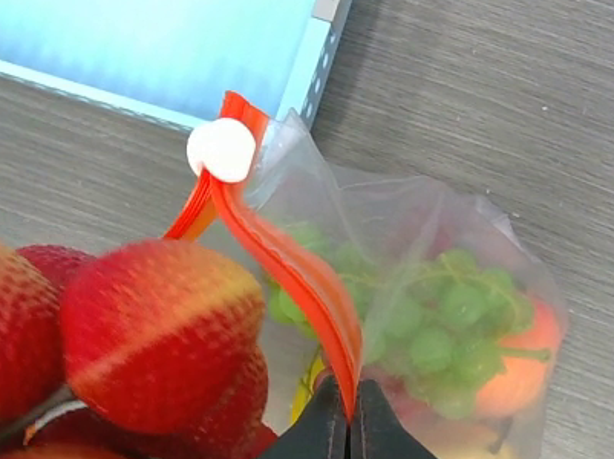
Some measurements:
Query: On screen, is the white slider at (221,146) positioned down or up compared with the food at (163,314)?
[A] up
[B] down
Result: [A] up
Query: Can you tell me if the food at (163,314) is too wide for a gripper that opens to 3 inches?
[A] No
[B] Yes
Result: [A] No
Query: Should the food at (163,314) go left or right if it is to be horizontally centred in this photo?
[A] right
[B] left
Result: [A] right
